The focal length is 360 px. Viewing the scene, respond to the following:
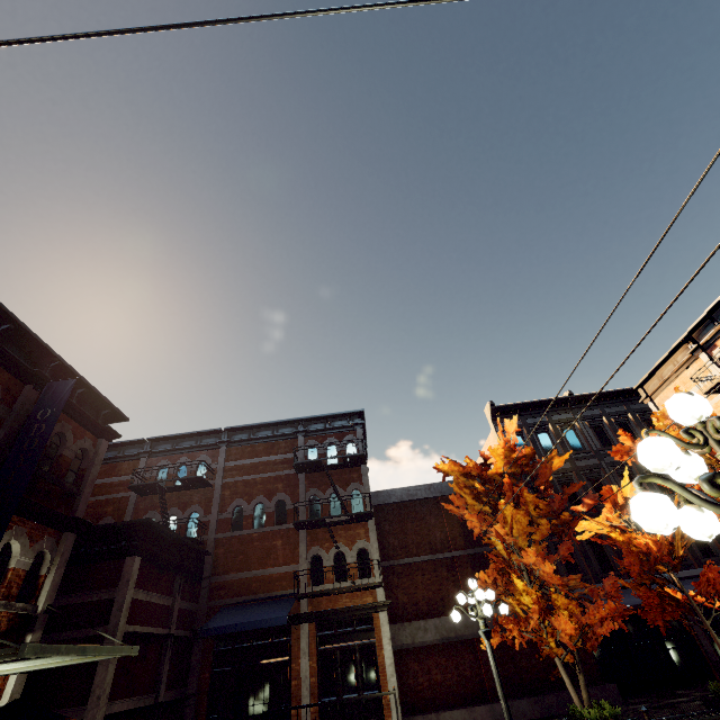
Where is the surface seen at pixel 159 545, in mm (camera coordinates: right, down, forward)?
(-6877, 6337, 12328)

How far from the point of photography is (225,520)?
53.4 feet

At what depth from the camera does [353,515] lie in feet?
52.5

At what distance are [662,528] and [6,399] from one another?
1217cm

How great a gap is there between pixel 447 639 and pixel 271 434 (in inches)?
467

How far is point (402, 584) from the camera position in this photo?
1645 centimetres

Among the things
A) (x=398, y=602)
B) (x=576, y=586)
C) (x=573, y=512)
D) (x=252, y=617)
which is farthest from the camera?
(x=573, y=512)

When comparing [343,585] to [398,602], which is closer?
[343,585]

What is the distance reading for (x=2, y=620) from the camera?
7918mm

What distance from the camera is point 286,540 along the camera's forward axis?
15609 mm

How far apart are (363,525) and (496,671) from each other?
8.08 m

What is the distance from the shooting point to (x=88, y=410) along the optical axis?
11.2 m

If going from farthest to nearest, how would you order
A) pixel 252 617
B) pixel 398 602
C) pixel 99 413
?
pixel 398 602
pixel 252 617
pixel 99 413

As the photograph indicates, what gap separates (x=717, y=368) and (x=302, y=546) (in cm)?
1908

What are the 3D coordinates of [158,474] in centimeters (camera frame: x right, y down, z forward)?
(-1011, 572, 1803)

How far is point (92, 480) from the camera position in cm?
1085

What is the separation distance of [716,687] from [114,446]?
78.7 ft

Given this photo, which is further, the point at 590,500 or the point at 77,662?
the point at 590,500

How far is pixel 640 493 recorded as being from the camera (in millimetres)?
2281

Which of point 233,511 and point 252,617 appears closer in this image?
point 252,617

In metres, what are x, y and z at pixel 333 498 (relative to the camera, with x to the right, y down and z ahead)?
(-1.23, 6.47, 16.77)

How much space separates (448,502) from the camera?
18438mm

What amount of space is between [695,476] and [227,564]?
16.8 metres
